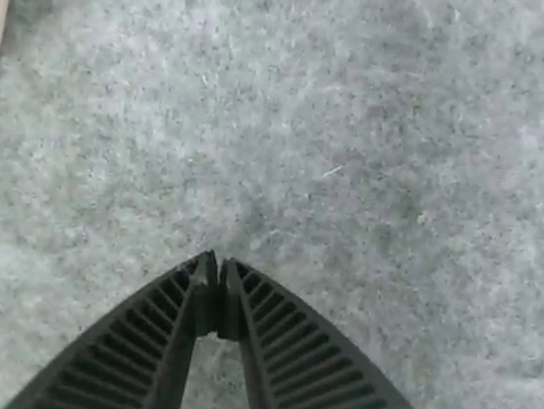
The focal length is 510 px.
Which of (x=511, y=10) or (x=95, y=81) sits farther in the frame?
(x=511, y=10)

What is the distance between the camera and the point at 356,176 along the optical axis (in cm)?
16.1

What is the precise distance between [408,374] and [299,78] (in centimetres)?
9.6

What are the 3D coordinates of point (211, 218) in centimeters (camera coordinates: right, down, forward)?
(-1.8, 0.4, 15.2)

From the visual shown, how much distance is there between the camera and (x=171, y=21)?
6.19 inches

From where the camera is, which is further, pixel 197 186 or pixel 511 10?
pixel 511 10

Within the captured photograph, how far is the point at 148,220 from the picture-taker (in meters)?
0.149

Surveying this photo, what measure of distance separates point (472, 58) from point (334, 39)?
1.87 inches

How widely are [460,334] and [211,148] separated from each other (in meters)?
0.094

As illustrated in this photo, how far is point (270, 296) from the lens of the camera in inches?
4.59

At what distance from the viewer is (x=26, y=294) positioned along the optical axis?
0.463 ft

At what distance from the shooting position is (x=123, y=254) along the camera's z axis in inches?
5.78

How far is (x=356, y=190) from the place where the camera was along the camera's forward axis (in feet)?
0.526

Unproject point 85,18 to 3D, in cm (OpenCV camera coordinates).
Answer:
(-5.7, -5.7, 15.4)

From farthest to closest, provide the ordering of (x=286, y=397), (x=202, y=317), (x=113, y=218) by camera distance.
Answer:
(x=113, y=218)
(x=202, y=317)
(x=286, y=397)

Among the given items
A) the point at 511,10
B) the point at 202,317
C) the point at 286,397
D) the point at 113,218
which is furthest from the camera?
the point at 511,10

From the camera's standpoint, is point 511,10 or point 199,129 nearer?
point 199,129

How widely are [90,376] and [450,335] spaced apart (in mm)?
111

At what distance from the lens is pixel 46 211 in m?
0.145

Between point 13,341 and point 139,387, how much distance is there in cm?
7.0

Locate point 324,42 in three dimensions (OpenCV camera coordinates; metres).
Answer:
(0.017, -0.052, 0.165)

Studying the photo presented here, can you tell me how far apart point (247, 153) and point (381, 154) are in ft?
0.141

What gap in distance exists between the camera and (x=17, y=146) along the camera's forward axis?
14.6cm
